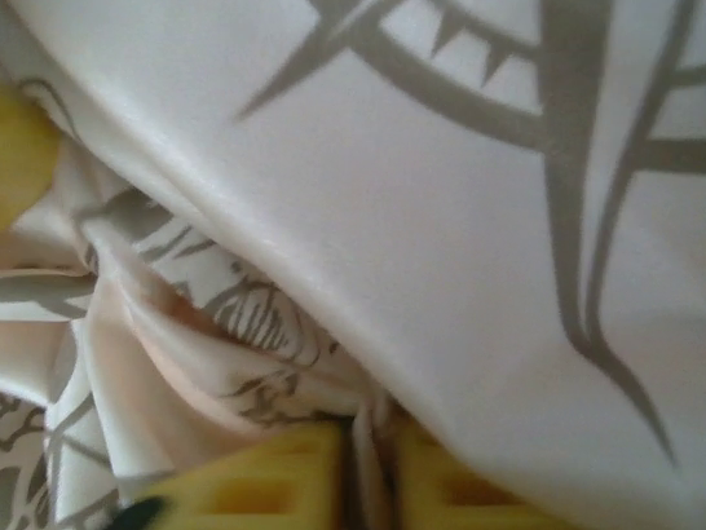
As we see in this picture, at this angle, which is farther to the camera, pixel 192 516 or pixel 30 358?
pixel 30 358

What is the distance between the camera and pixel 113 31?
0.07 m

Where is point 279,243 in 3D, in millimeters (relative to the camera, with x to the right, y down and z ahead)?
(-9, -3, 64)

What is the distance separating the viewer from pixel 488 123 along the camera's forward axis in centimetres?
5.5

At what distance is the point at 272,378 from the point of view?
0.269ft

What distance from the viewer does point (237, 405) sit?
0.275ft

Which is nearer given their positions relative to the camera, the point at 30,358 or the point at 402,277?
the point at 402,277

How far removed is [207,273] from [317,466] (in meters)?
0.03

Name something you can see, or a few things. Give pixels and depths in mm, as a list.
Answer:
- t-shirt (466, 173): 57 mm

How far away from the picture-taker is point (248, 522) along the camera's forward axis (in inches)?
2.38

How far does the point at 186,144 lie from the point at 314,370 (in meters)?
0.04

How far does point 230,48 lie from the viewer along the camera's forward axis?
0.06 metres

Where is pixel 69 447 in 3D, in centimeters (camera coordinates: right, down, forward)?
(-5.2, 3.3, 9.3)

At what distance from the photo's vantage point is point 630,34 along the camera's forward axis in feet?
0.16

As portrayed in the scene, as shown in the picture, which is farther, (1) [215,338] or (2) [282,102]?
(1) [215,338]

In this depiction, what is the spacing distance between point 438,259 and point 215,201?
29mm

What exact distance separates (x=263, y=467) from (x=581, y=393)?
0.04 metres

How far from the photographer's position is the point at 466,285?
6.1 cm
